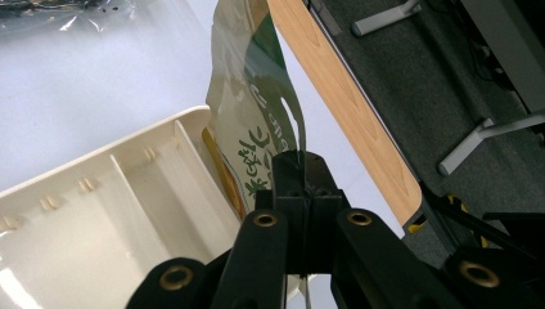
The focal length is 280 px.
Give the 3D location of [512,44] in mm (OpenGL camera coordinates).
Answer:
(1042, 478, -1207)

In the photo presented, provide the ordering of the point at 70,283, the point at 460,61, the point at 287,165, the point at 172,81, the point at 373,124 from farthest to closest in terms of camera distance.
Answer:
1. the point at 460,61
2. the point at 373,124
3. the point at 172,81
4. the point at 70,283
5. the point at 287,165

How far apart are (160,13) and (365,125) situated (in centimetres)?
27.1

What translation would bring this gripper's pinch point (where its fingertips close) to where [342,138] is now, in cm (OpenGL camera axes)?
(7.4, 2.5, -21.5)

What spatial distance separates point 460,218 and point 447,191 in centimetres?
21.1

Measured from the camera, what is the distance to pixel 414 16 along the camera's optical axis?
1.497m

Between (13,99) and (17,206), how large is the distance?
91 millimetres

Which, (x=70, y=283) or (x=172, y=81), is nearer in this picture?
(x=70, y=283)

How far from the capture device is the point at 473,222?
3.603 feet

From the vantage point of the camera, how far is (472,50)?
5.329ft

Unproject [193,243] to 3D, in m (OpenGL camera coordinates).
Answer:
(-0.067, -0.076, -0.238)

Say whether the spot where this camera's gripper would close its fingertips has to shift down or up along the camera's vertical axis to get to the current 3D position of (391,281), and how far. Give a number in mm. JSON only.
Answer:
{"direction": "down", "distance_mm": 17}

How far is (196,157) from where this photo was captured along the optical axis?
0.789 feet

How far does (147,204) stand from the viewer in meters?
0.232

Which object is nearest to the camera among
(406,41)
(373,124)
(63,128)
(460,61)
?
(63,128)

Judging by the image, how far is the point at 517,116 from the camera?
5.457 ft

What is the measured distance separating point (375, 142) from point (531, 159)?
6.153 feet

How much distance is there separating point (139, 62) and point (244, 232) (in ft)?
0.809

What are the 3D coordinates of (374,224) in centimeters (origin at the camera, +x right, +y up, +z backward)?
(2.5, -1.7, -6.9)

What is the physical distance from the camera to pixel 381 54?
134.2cm

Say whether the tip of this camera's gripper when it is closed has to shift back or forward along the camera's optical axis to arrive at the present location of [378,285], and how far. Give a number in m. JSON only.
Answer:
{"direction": "back", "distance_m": 0.062}

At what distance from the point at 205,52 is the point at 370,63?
3.926ft

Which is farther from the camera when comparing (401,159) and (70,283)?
(401,159)

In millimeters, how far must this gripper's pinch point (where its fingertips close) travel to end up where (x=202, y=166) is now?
147

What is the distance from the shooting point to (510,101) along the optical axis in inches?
65.83

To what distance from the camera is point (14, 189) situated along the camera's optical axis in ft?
0.533

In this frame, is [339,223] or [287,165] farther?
[287,165]
